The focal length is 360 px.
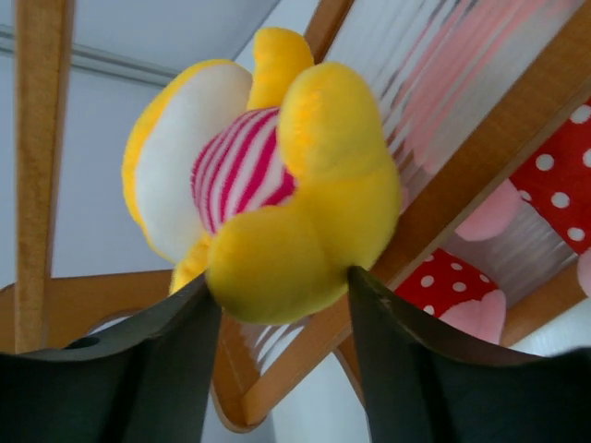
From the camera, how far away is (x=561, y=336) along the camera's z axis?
0.797 feet

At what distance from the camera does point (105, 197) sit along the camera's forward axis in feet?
1.79

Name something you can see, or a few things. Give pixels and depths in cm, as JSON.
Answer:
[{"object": "pink-white striped shirt", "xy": [277, 185], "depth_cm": 13.1}]

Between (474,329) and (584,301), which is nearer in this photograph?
(474,329)

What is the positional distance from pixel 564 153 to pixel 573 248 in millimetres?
52

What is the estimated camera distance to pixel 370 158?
0.13 meters

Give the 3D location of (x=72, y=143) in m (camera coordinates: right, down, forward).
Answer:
(-0.335, -0.122, 0.538)

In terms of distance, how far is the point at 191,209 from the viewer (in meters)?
0.18

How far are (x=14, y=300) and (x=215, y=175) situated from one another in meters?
0.20

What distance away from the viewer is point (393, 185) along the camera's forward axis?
14.7 cm

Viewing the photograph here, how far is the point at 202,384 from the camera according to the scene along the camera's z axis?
11.5cm

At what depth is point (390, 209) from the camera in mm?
146

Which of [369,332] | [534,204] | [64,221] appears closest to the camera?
[369,332]

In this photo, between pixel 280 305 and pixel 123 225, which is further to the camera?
pixel 123 225

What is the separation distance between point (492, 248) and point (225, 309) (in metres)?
0.21

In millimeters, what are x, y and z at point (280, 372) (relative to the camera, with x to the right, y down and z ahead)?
(-10, 97, 237)

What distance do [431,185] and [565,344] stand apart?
7.24 inches

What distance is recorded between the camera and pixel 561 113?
4.56 inches
